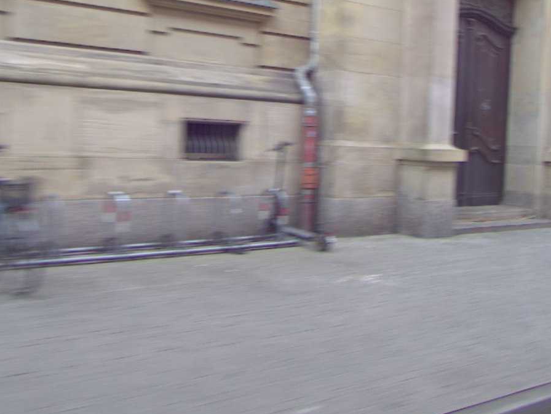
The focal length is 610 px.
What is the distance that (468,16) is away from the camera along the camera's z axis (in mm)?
10377

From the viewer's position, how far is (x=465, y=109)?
10.6 metres

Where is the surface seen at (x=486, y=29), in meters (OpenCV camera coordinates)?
(3.68, -2.99, 10.79)

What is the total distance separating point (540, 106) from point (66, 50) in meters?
8.08

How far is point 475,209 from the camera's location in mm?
10121

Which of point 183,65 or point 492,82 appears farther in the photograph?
point 492,82

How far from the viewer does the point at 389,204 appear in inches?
358

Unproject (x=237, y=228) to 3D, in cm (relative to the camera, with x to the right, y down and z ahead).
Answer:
(-51, 27, 799)

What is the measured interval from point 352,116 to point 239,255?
114 inches

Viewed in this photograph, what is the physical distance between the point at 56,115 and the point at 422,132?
199 inches

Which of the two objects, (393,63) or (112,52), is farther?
(393,63)

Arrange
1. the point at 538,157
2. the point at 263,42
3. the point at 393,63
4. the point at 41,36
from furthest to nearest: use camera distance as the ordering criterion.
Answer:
1. the point at 538,157
2. the point at 393,63
3. the point at 263,42
4. the point at 41,36

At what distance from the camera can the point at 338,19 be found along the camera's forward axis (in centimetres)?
826

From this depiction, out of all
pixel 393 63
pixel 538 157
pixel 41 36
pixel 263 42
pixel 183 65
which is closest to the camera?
pixel 41 36

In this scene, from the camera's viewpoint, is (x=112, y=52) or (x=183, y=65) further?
(x=183, y=65)

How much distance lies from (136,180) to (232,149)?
1.49 metres

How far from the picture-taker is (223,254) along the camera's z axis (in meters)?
6.79

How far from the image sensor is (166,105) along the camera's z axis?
7281 mm

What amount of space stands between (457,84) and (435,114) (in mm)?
1998

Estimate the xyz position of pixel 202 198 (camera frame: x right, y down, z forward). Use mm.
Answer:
(-935, -100, 7683)

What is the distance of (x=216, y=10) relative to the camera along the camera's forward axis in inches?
307

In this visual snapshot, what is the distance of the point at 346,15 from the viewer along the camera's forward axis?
27.3ft

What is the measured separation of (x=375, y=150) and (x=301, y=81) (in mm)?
1456
